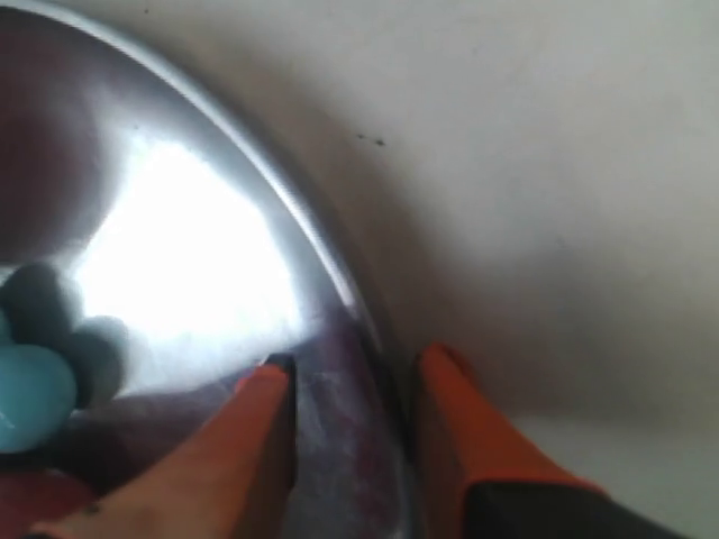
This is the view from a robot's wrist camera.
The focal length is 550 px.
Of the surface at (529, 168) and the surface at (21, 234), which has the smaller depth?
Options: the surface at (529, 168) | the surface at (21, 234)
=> the surface at (529, 168)
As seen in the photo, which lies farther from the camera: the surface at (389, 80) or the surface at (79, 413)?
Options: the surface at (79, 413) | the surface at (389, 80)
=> the surface at (79, 413)
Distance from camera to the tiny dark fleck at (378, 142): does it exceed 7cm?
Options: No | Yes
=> Yes
